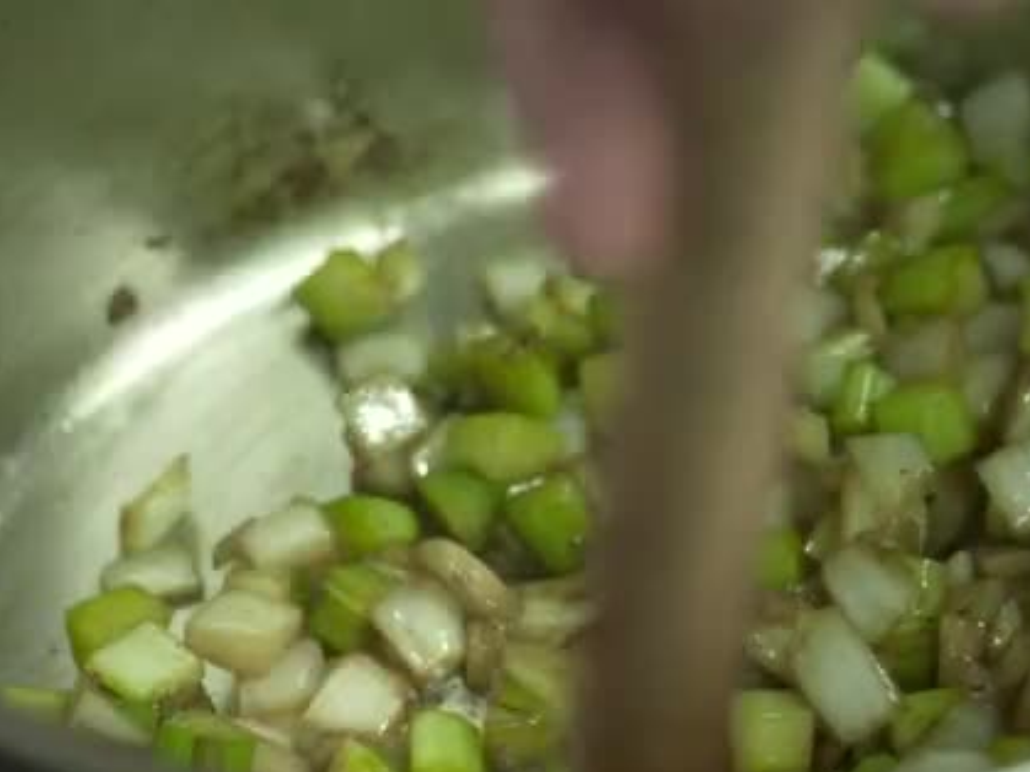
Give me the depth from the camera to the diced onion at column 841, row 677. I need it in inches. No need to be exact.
Its depth is about 16in.
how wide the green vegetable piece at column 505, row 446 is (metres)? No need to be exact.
0.01m wide.
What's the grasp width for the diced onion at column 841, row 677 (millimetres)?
Just about 9mm.
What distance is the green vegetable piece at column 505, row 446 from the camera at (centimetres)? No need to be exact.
Close to 44cm.
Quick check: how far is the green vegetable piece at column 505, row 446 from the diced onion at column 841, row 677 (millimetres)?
It's about 59mm.
